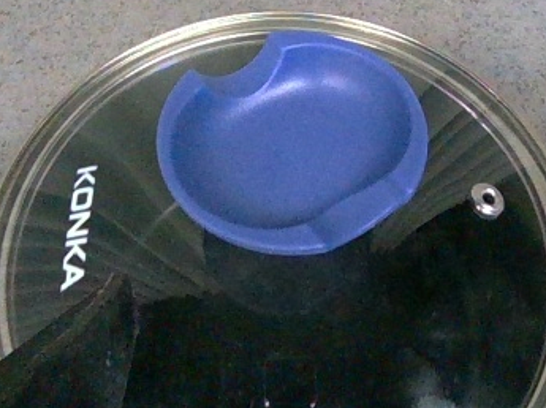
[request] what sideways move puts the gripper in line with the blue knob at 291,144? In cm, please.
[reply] 1.6 cm to the left.
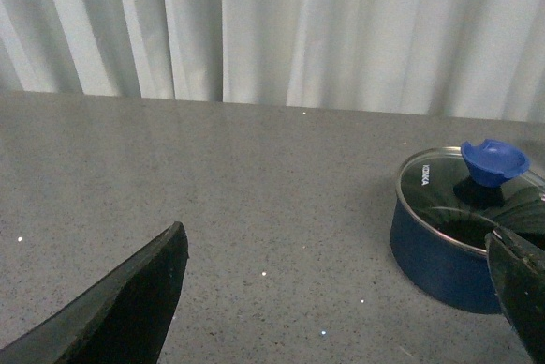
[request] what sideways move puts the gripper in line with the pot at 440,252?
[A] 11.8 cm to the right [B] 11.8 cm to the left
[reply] [A]
